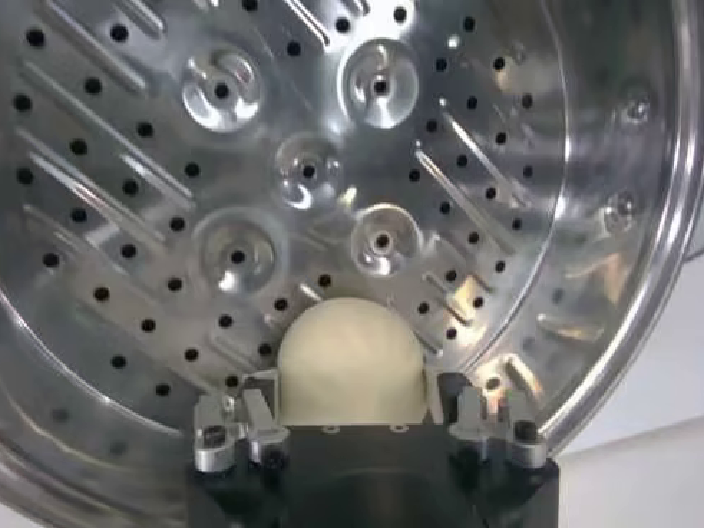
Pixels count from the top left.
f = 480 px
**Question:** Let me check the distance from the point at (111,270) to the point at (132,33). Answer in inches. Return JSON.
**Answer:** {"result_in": 3.9}

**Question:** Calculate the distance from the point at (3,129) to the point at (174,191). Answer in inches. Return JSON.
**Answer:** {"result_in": 2.6}

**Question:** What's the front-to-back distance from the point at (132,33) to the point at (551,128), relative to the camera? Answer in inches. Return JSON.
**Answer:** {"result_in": 2.5}

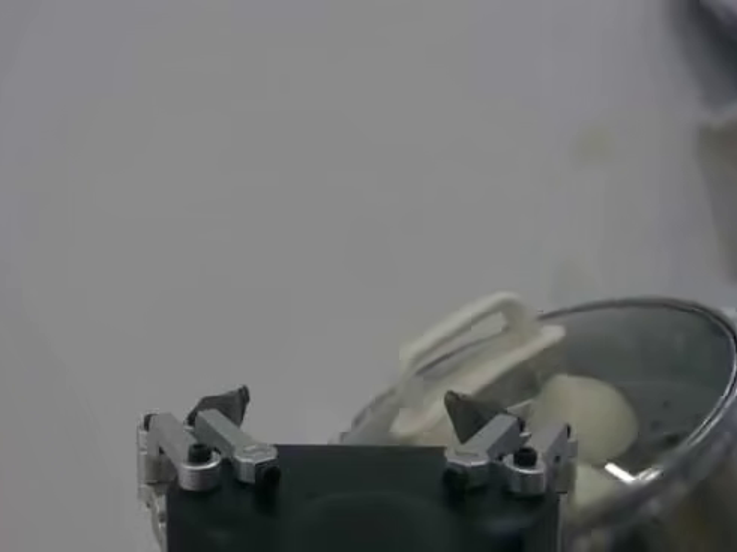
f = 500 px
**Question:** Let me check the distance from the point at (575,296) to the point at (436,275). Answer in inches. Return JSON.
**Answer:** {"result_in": 9.0}

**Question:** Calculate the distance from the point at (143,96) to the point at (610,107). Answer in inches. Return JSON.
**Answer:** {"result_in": 27.6}

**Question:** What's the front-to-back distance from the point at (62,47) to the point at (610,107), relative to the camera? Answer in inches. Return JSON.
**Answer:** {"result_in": 9.5}

